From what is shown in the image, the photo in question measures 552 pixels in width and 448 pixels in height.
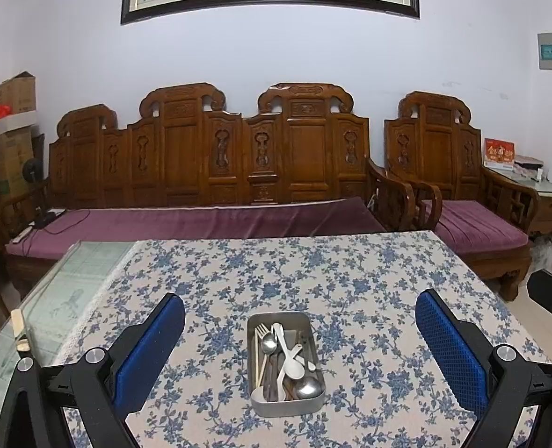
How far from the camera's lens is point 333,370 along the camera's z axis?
478 mm

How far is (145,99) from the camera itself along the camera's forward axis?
144.2cm

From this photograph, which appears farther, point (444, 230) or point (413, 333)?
point (444, 230)

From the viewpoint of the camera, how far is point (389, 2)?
47.40 inches

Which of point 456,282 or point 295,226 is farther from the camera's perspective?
point 295,226

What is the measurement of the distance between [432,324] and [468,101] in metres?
1.933

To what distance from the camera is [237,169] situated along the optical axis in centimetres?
153.8

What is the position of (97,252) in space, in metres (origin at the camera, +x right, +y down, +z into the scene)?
(-0.631, 0.104, 0.871)

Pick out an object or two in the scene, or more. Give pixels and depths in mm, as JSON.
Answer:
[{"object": "floral cloth", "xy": [348, 283], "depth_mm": 721}, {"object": "tin", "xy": [286, 402], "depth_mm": 371}, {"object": "utensils", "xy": [288, 364], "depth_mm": 462}]

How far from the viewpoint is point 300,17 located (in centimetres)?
128.3

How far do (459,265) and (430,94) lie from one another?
1.169 metres

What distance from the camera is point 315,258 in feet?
2.737

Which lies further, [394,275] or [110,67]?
[110,67]

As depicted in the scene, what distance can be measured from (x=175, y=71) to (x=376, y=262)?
1.447m

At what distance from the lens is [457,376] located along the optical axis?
0.211 feet

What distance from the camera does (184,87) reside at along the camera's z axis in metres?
1.425

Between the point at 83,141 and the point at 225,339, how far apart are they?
5.428 ft

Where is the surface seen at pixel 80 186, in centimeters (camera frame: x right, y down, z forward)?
(-127.5, -22.9, 154.6)
